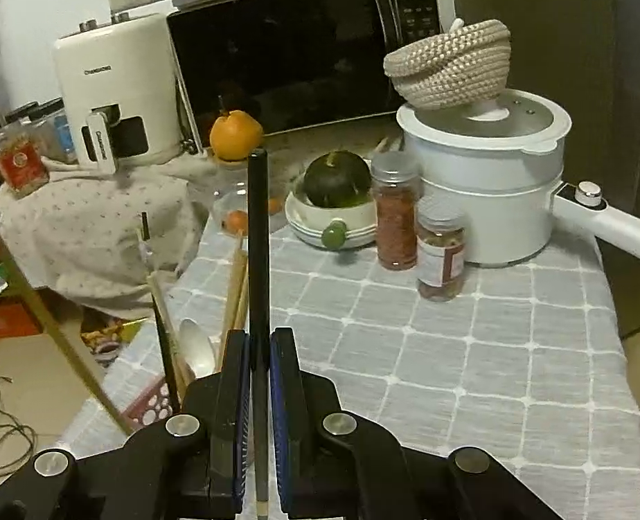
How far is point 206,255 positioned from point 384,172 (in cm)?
30.8

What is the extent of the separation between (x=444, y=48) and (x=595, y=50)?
0.955 ft

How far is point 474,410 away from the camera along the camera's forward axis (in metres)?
0.38

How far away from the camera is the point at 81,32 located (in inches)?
23.32

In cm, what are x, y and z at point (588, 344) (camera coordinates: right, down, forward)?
(30.2, 9.7, 40.2)

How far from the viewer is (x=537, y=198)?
18.21 inches

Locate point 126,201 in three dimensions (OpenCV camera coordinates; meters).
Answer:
(-0.353, -0.105, 0.720)

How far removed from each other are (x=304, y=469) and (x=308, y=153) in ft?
2.31

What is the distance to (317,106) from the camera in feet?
2.22

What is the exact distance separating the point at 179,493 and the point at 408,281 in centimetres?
49.6

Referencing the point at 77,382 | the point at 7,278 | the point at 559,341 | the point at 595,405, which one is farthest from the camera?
the point at 77,382

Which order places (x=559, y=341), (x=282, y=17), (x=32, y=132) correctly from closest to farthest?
(x=559, y=341)
(x=282, y=17)
(x=32, y=132)

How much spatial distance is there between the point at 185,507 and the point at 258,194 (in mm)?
73

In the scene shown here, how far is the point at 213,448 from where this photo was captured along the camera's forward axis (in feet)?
0.24

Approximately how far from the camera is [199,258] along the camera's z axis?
639 mm

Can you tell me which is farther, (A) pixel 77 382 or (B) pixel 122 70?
(A) pixel 77 382

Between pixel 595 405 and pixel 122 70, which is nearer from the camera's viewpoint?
pixel 595 405

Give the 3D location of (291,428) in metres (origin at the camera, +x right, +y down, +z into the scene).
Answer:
(-0.005, 0.033, 0.079)

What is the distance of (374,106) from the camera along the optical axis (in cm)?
69.0

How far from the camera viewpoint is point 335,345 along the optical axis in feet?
1.55

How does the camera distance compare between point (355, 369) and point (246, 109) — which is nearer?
point (355, 369)

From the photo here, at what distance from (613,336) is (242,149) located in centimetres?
54.8

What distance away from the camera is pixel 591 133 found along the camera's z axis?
22.11 inches
